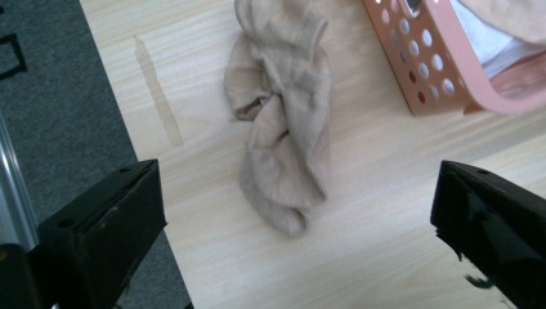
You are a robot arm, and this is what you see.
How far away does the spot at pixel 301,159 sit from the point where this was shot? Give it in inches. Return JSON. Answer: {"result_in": 8.0}
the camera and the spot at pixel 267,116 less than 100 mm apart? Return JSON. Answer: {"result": false}
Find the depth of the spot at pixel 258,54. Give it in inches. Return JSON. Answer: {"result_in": 7.8}
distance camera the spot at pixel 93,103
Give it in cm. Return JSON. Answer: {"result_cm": 84.8}
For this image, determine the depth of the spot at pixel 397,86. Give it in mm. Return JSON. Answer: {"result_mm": 214}
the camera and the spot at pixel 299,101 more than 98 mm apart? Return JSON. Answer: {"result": true}
